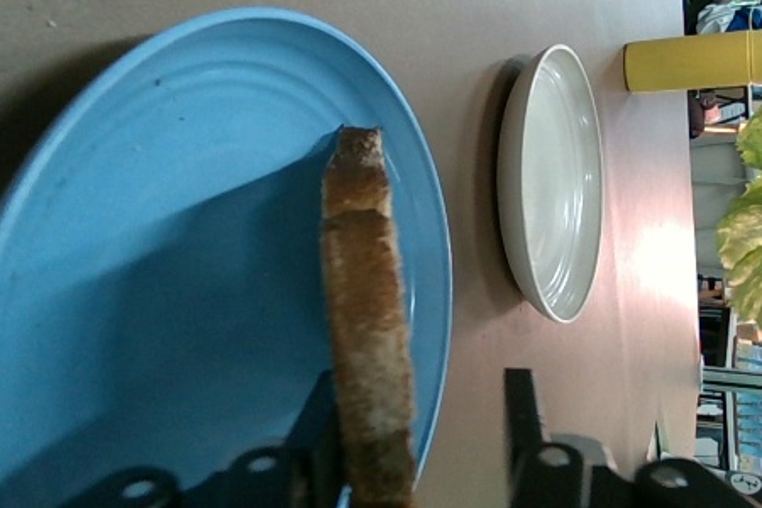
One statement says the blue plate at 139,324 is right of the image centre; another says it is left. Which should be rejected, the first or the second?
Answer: the first
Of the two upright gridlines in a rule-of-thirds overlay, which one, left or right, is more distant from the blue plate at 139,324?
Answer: right
